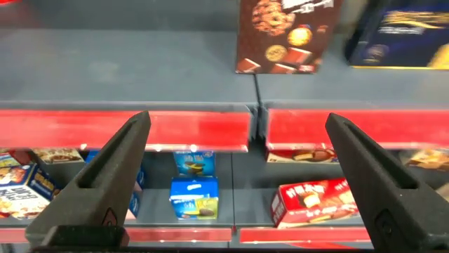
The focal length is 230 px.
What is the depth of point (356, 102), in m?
0.232
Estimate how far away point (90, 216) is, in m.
0.065
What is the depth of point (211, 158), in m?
0.555
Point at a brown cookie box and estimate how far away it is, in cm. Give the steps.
Location: (285, 35)
Edge pixels: (237, 36), (330, 36)
Apparent span = 330 - 237 = 93 px
True span: about 9.1 cm
Depth = focal length * true span / apparent span = 230 * 9.1 / 93 = 22.5 cm
